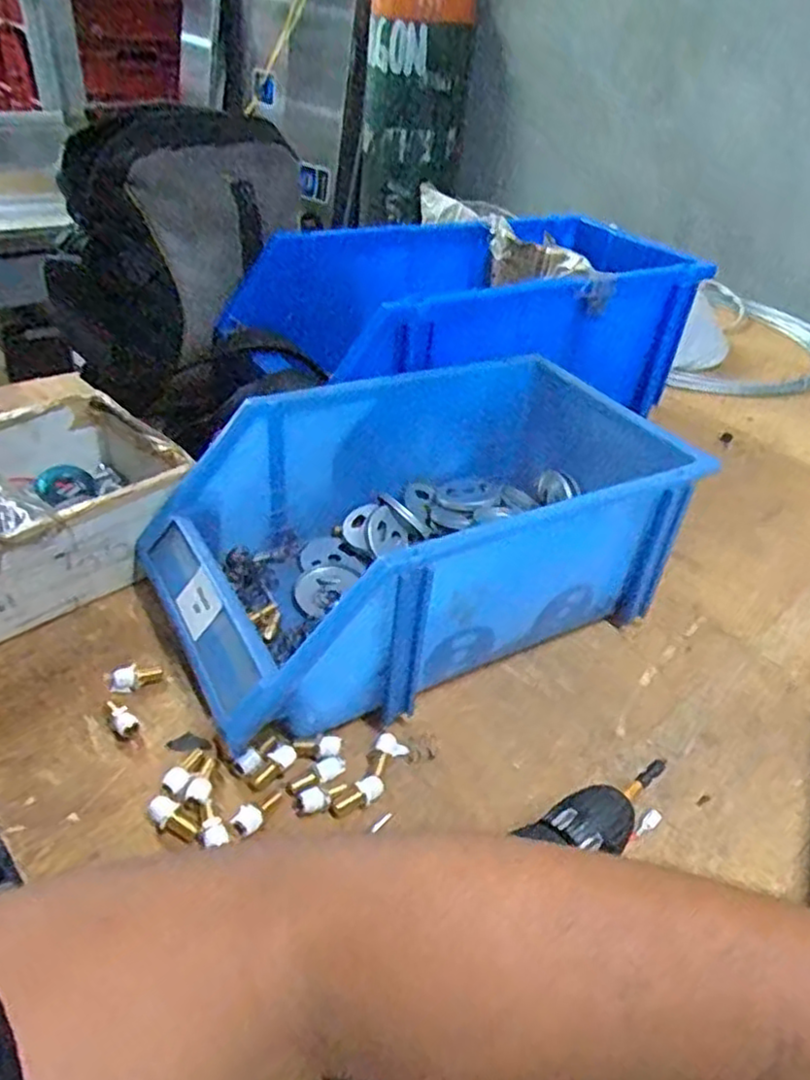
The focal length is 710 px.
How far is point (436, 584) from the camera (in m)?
0.421
